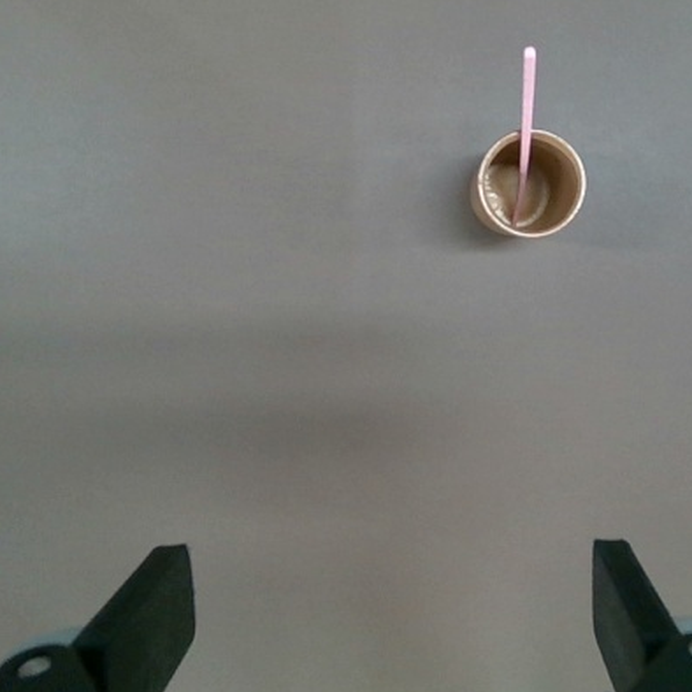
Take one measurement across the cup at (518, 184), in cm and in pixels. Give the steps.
True size ≈ 9.1 cm
Opposite edges: (471, 184), (583, 184)
Apparent size = 583 − 471 = 112 px
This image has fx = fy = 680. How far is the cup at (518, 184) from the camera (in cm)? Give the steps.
Depth = focal length × true size ÷ apparent size = 680 × 9.1 ÷ 112 = 55.2 cm
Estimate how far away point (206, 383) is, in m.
0.657
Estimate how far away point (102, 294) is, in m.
0.647
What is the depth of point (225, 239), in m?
0.641
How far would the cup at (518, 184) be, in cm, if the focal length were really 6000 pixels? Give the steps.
Depth = focal length × true size ÷ apparent size = 6000 × 9.1 ÷ 112 = 487.5 cm
